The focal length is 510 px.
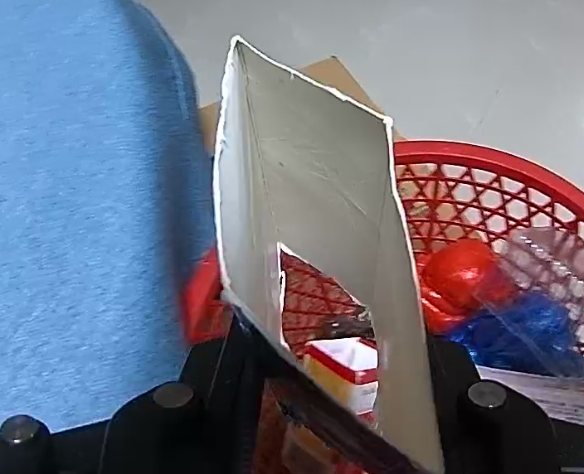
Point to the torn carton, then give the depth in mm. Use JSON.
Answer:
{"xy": [315, 230], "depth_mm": 129}

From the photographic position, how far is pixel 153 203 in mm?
223

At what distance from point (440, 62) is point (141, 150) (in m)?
1.03

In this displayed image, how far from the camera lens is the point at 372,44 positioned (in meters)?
1.16

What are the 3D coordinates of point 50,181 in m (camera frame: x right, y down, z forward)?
(-0.121, -0.024, 0.234)

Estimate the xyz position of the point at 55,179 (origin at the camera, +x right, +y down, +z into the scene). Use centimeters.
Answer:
(-11.8, -2.6, 23.4)

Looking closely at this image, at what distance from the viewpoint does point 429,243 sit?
0.32m

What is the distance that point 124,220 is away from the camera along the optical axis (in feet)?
0.71

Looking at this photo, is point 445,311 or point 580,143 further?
point 580,143

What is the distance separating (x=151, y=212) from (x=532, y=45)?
1183 millimetres

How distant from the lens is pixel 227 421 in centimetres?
7.8

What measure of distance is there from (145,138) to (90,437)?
18.8 centimetres

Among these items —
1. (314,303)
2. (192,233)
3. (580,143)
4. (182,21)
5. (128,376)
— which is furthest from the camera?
(182,21)

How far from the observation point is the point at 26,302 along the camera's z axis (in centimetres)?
20.1

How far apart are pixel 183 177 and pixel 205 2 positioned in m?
1.29

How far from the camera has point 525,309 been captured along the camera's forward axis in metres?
0.26

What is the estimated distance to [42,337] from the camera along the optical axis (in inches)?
7.55

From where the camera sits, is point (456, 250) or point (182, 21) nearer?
point (456, 250)
